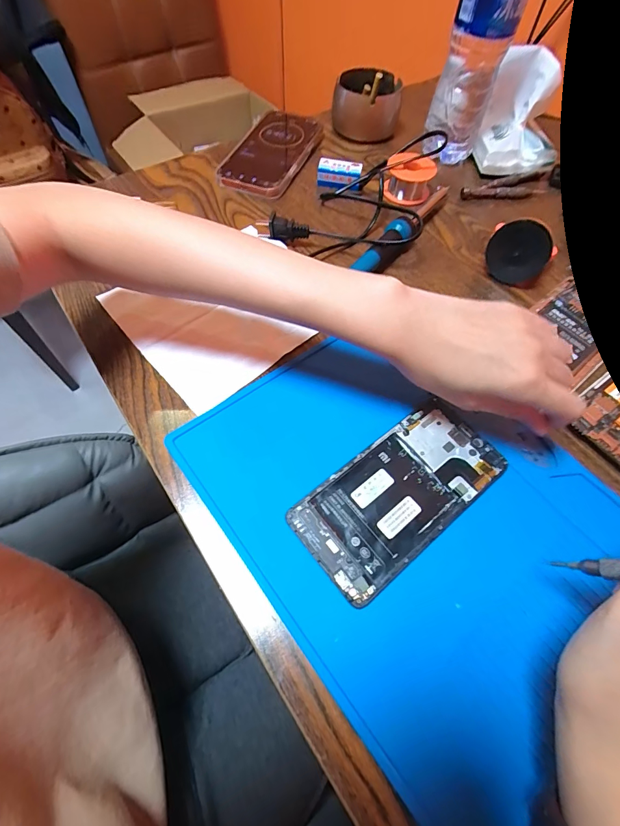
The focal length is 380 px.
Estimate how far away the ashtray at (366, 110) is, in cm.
49.3
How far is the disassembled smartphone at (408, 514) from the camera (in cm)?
25.9
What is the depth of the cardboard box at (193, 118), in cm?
91.5
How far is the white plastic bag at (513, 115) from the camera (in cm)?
44.5
